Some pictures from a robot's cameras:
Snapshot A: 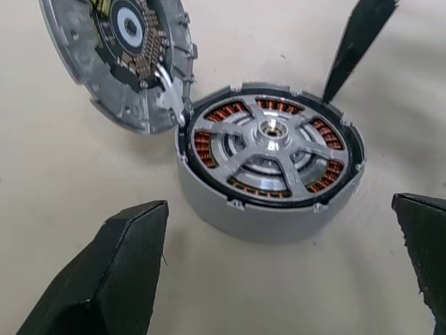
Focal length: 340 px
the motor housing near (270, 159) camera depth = 5.8 inches
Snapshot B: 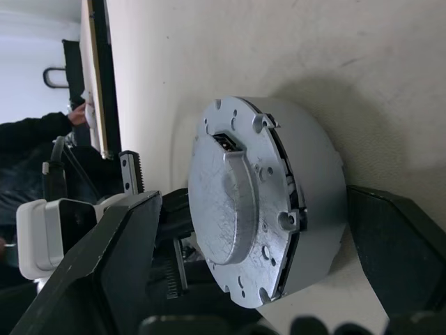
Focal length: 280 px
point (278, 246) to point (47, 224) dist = 5.0 inches
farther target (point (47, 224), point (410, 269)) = Point (47, 224)
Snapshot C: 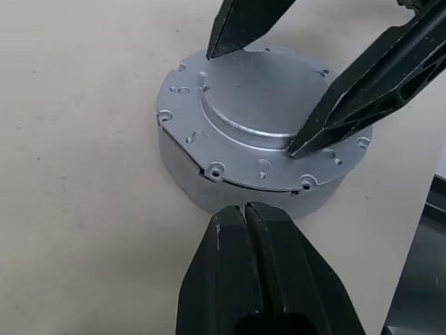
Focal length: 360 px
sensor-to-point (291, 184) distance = 5.0 inches
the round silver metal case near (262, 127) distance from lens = 5.2 inches
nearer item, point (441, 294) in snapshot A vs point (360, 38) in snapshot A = Point (441, 294) in snapshot A
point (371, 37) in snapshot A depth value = 6.6 inches
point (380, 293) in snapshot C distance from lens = 5.3 inches
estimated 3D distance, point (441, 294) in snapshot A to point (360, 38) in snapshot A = 5.2 inches
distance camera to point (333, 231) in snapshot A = 6.1 inches
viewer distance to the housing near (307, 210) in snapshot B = 3.3 inches
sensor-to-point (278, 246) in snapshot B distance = 3.5 inches
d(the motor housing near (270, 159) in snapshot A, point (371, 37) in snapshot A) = 3.3 inches
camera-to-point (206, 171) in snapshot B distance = 4.6 inches
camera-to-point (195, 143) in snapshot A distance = 5.9 inches
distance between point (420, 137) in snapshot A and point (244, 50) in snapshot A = 5.3 inches
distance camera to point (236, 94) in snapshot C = 5.7 inches
